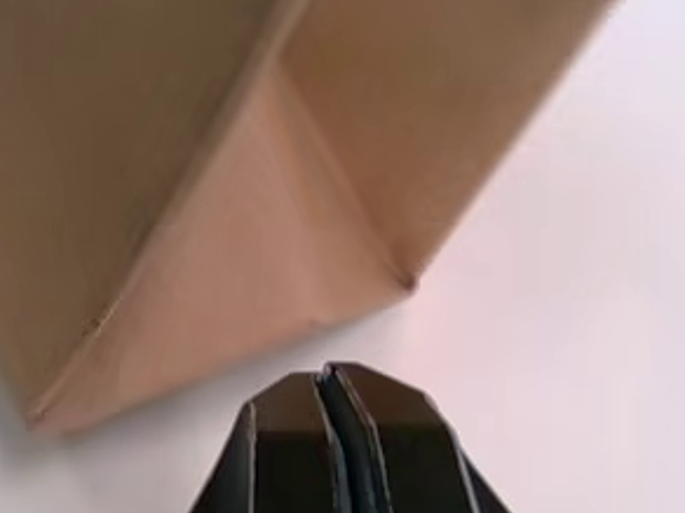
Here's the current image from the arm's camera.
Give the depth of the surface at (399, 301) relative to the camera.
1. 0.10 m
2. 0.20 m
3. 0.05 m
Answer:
2
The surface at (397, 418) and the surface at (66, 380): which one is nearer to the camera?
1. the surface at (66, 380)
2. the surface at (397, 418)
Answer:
2
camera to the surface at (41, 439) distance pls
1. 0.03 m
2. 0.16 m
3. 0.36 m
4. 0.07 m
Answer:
2
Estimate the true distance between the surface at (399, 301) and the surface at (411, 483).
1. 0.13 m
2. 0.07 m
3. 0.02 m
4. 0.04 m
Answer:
1
